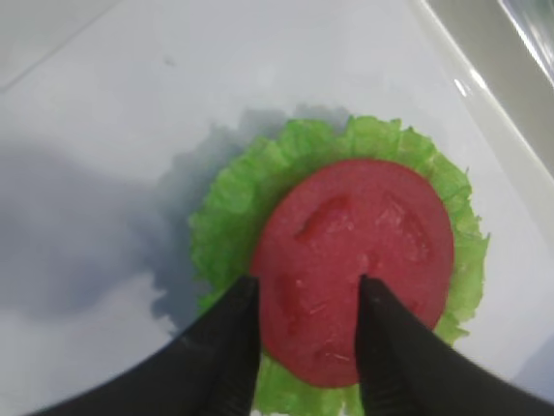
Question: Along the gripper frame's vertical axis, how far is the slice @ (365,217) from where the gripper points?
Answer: Up: 21 millimeters

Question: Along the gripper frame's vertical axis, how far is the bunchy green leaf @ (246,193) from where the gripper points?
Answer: Up: 26 millimeters

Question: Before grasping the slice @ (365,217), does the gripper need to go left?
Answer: No

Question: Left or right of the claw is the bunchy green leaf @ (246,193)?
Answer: Left

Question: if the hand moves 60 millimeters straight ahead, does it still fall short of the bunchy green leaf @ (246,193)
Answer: No

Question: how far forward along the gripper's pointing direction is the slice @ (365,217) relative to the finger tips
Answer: Approx. 38 millimeters

